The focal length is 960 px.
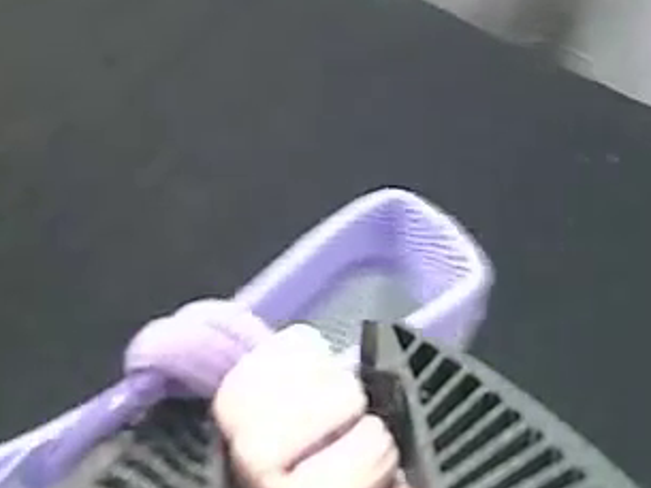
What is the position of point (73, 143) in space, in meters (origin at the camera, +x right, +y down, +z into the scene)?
(-0.110, -0.045, 0.439)

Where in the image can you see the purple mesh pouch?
[404, 250]

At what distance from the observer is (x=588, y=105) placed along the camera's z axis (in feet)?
1.514

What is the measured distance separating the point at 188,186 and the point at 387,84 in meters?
0.108

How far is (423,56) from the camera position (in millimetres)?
473

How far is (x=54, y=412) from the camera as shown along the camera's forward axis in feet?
1.226

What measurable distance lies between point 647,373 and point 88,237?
0.237 meters

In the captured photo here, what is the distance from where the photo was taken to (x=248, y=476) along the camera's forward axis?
0.111m

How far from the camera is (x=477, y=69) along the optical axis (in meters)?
0.470

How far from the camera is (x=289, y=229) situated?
16.45 inches

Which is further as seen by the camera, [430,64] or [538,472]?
[430,64]

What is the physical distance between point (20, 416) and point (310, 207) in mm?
139

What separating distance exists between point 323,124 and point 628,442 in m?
0.194

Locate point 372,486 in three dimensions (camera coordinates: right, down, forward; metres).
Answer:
(0.006, 0.028, 0.114)

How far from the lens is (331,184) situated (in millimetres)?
429

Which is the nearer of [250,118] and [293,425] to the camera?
[293,425]

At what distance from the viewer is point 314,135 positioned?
0.444 meters
